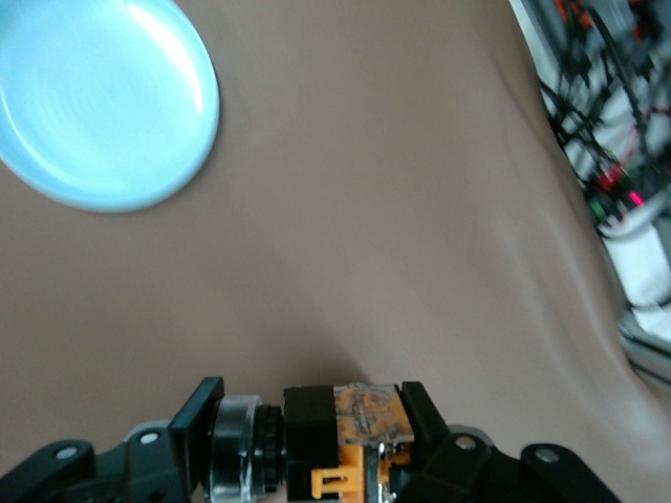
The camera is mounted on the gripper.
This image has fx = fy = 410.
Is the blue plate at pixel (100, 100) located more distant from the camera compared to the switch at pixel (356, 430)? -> yes
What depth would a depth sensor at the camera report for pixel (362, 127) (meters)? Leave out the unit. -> 0.385
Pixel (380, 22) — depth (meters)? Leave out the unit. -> 0.371
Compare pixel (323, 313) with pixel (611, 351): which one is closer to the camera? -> pixel (323, 313)
